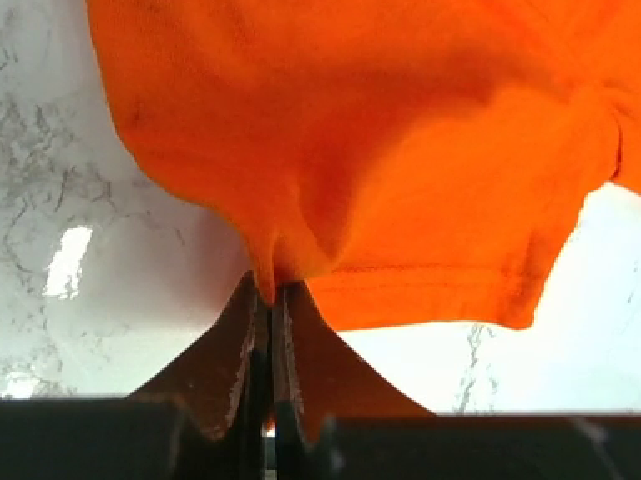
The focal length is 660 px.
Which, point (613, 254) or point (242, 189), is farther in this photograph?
point (613, 254)

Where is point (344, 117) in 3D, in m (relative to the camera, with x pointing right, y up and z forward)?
(0.006, 0.032, 0.168)

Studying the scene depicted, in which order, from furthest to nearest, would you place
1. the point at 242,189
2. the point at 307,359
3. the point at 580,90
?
the point at 580,90
the point at 242,189
the point at 307,359

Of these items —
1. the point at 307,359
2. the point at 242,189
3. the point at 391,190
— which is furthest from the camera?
the point at 391,190

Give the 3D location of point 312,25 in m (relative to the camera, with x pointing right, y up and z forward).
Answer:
(-0.002, 0.052, 0.155)

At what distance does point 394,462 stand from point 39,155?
0.127 meters

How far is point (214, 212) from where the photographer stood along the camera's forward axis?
168mm

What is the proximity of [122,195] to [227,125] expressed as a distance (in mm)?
30

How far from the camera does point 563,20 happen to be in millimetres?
194

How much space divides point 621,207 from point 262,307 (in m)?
0.186

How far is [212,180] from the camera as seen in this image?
15.5 cm

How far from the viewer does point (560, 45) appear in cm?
19.6

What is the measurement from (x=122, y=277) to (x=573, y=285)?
17.9 cm

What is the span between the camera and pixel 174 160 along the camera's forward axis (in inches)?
5.92

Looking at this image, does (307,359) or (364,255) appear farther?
(364,255)

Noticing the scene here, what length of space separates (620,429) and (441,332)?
0.204m

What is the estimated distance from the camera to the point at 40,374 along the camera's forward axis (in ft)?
0.539

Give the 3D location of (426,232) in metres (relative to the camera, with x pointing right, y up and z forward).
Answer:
(0.032, 0.002, 0.202)

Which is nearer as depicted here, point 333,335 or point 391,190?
point 333,335

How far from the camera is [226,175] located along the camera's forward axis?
15.6cm

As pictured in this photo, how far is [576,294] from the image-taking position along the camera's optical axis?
266mm

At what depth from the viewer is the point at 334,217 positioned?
0.171 m
